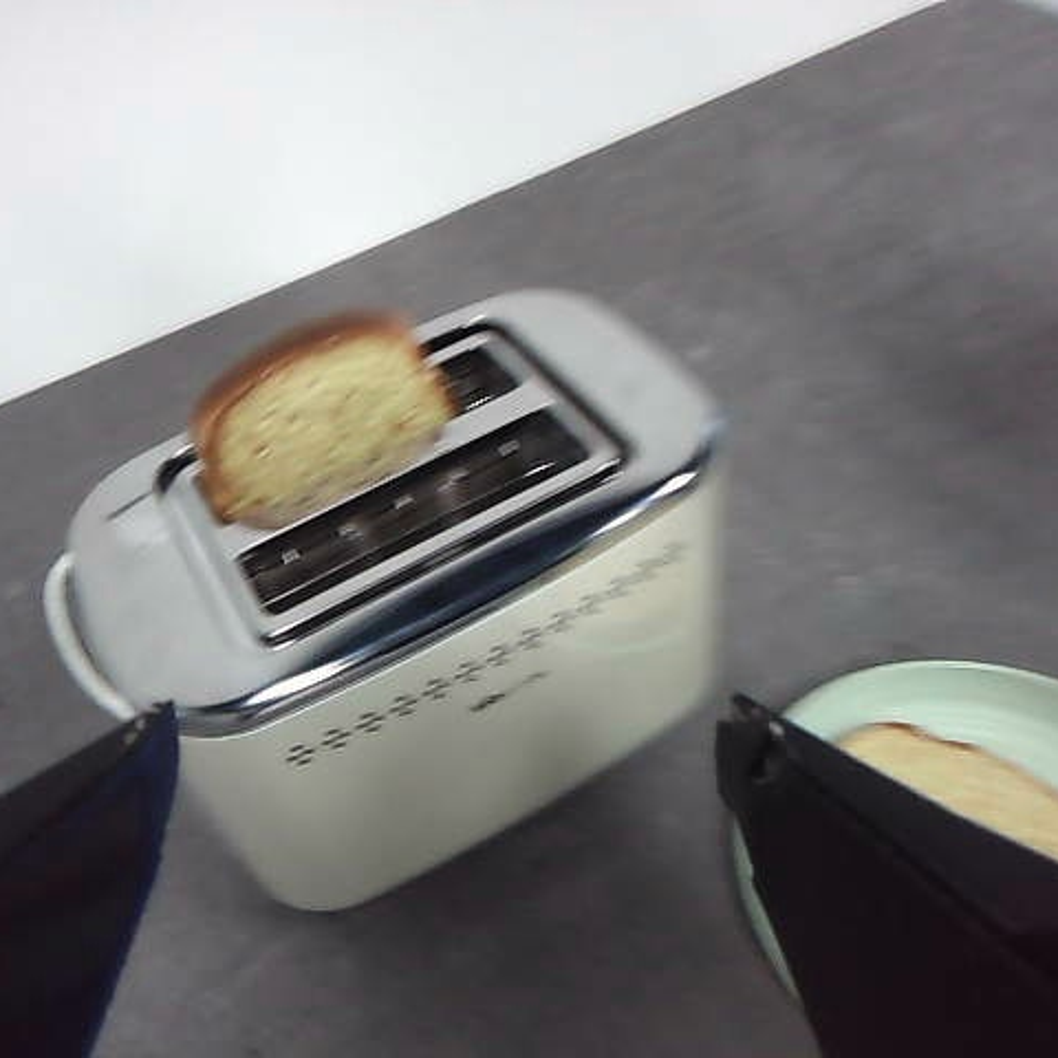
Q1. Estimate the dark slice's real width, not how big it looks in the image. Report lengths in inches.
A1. 2.6 inches

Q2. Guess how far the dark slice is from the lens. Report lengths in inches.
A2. 15.4 inches

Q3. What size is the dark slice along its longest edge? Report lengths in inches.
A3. 3.9 inches

